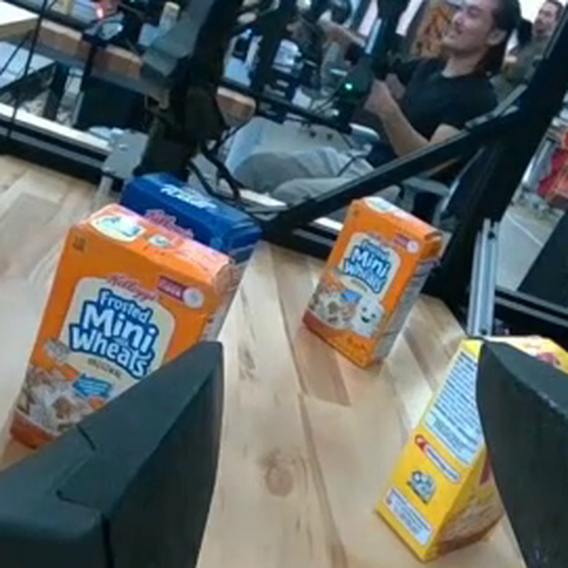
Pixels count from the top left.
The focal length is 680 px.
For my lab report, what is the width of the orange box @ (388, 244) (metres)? Approx. 0.080 metres
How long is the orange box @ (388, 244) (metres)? Approx. 0.129 metres
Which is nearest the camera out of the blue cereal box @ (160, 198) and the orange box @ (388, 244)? The blue cereal box
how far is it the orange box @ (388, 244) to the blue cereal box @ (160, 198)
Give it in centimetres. Approx. 22.9 centimetres
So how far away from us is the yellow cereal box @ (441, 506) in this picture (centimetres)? Approx. 37.0 centimetres
